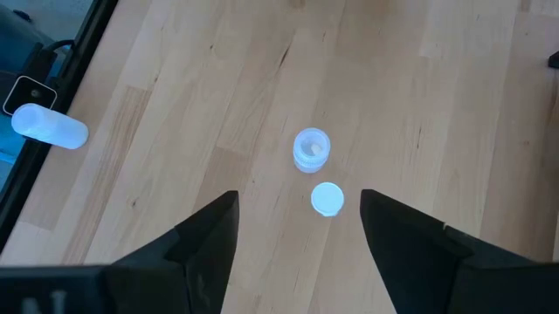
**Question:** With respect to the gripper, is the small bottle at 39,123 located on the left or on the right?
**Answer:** Left

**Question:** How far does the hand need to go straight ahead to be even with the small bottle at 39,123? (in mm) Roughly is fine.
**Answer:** 169 millimetres

